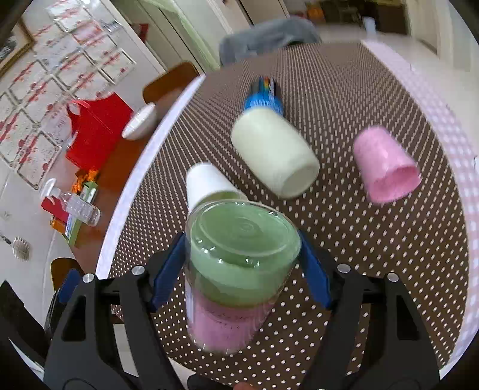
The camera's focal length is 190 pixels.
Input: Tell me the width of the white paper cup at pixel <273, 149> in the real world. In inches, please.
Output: about 2.8 inches
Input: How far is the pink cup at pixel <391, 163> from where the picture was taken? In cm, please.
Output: about 13.0 centimetres
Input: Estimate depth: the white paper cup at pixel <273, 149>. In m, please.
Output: about 0.195 metres
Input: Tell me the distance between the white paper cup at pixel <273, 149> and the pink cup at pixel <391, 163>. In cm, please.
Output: about 12.6 centimetres
